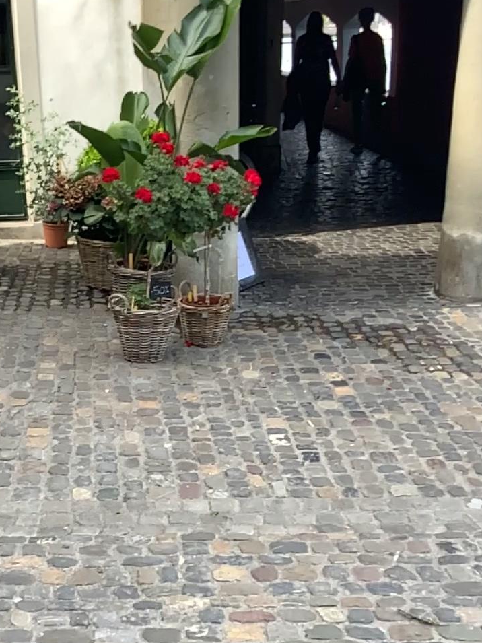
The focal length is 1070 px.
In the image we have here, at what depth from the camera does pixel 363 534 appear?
3.64 meters

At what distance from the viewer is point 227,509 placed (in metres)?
3.80

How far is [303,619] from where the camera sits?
3.04 metres

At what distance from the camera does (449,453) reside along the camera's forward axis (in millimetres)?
4406

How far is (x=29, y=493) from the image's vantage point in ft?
12.7

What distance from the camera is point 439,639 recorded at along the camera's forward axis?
9.71 feet

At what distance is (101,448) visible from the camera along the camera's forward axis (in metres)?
4.35
